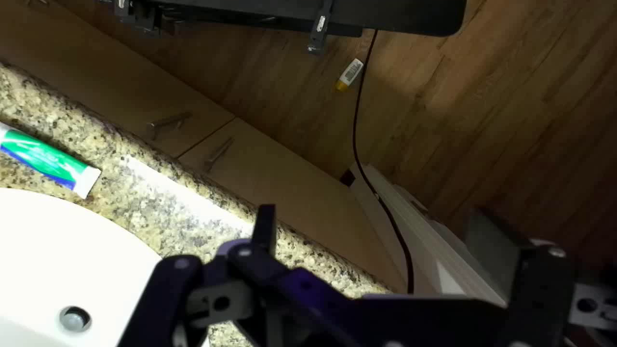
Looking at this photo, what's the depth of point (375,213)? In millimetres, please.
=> Roughly 854 millimetres.
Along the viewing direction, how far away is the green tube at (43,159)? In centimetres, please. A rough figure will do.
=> About 37 centimetres.
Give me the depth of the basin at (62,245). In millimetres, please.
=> Roughly 420 millimetres from the viewpoint.
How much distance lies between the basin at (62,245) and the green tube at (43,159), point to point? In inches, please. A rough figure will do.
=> It's about 4 inches.
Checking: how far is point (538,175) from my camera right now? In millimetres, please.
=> It's 1337 millimetres away.
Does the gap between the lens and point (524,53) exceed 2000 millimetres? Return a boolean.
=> false
